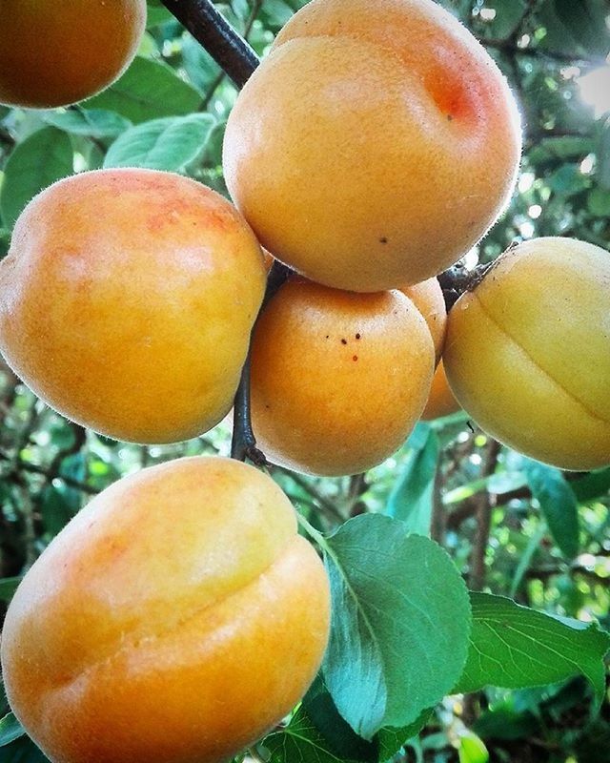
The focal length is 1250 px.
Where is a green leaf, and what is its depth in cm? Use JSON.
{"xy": [391, 623], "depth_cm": 27.5}
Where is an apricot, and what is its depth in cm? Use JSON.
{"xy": [336, 377], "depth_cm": 28.6}
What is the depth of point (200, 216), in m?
0.269
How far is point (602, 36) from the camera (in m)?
0.384
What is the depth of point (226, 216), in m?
0.275
